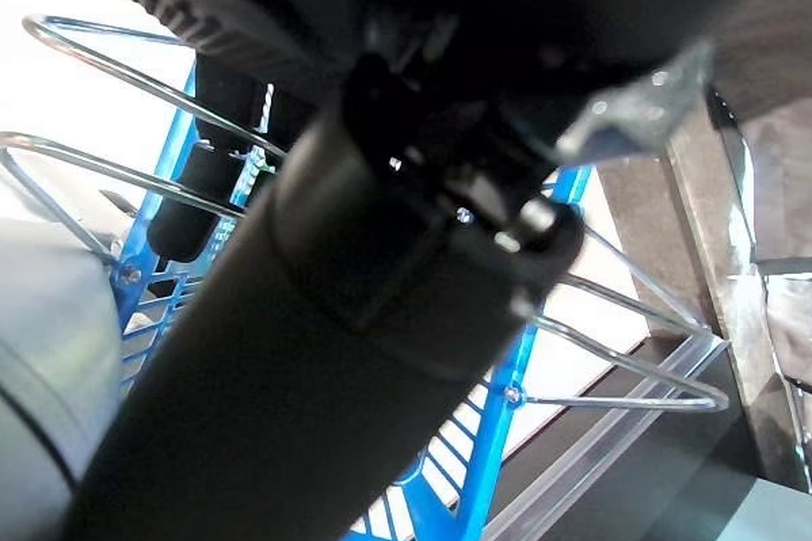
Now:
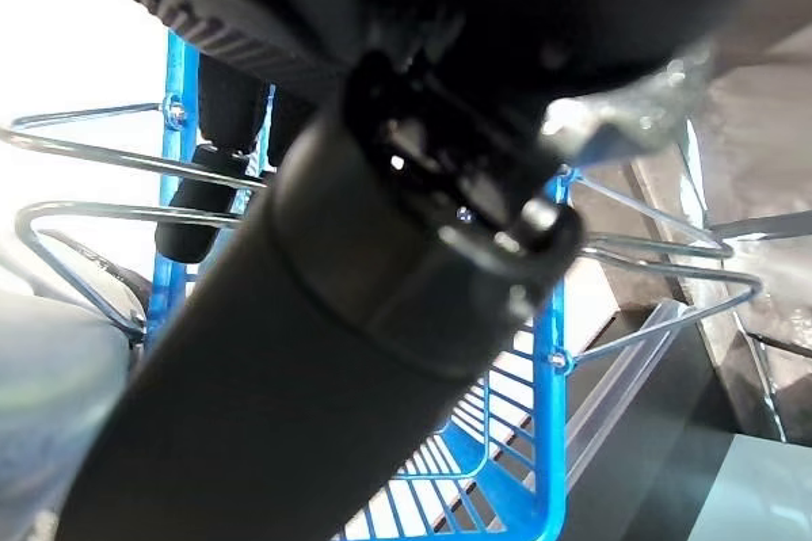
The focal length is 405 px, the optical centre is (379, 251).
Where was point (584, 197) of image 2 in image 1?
[625, 216]
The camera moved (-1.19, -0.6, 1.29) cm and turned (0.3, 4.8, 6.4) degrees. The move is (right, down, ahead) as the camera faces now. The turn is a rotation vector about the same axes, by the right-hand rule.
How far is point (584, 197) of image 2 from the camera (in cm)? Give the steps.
Same point in image 1: (625, 216)
Lens distortion: small
Without the rotation = (625, 216) rotated by (-0.3, -4.8, -6.4) degrees = (576, 196)
Disparity in x = 576 - 584 = -8 px, too small to triangulate
Estimated depth: about 84.5 cm
